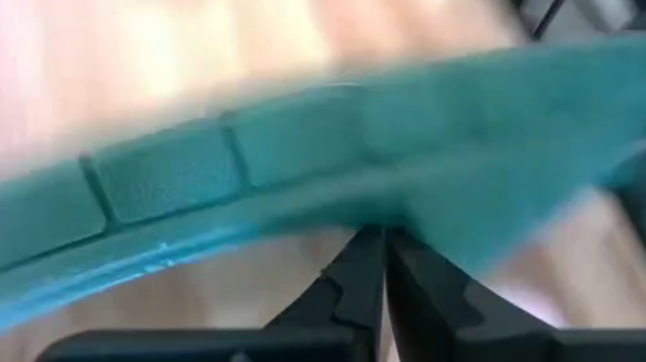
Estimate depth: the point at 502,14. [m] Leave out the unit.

0.299

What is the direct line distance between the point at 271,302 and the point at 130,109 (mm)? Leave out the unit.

106

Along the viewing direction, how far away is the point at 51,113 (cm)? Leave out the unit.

18.2

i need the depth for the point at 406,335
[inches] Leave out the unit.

3.2

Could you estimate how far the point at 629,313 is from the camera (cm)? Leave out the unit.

22.9

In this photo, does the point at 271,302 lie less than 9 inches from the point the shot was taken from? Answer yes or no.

yes

